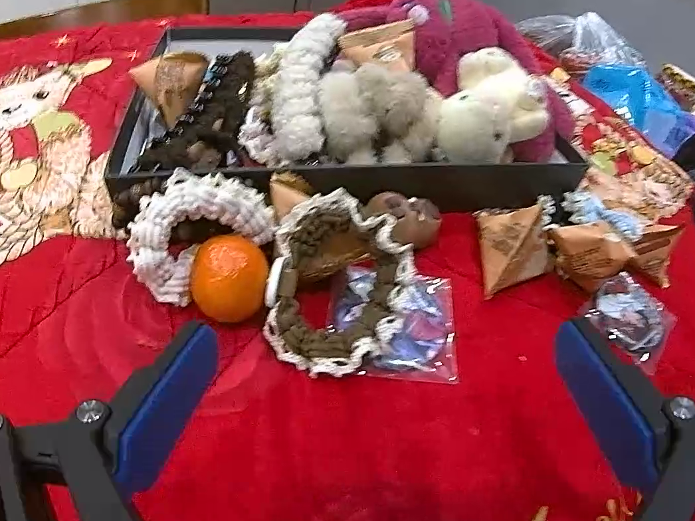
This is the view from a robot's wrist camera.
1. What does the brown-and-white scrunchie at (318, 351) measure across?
About 2.3 inches, judging by the image.
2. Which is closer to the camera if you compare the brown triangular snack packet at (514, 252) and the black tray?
Closer: the brown triangular snack packet
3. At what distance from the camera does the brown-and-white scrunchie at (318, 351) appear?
Around 6.3 inches.
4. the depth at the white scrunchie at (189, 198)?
Looks like 6.4 inches.
